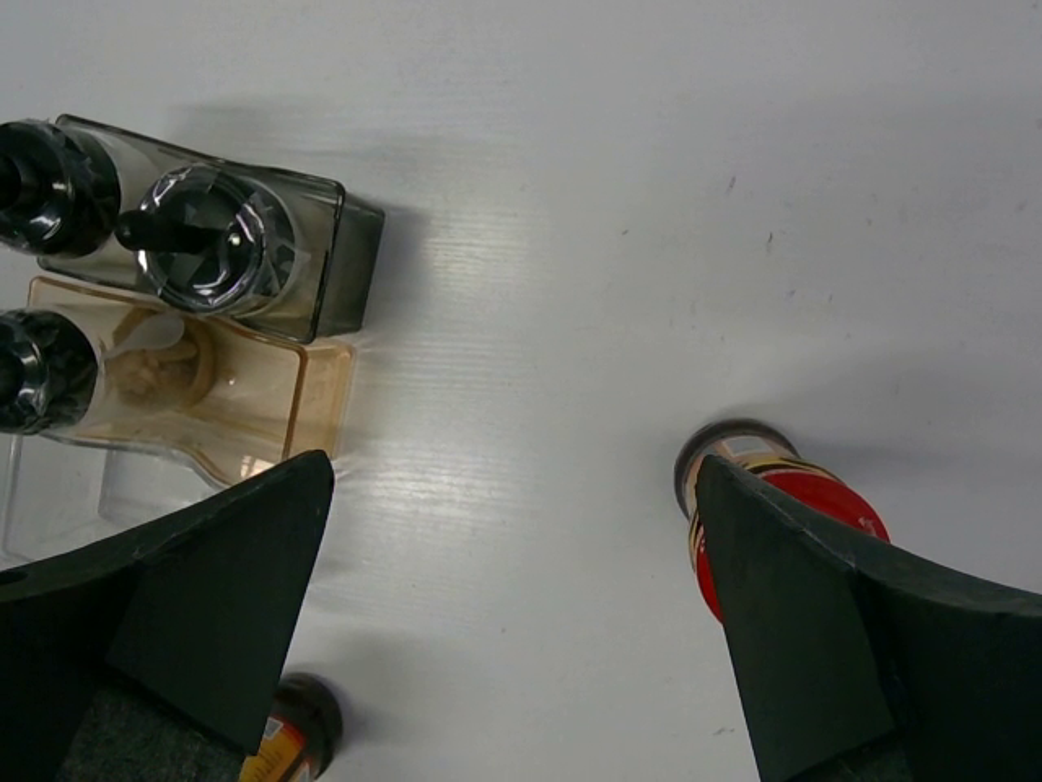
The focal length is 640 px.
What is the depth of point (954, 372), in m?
0.329
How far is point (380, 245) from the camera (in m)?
0.369
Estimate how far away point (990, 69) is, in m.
0.312
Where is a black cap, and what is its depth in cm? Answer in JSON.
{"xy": [59, 180], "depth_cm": 26.9}
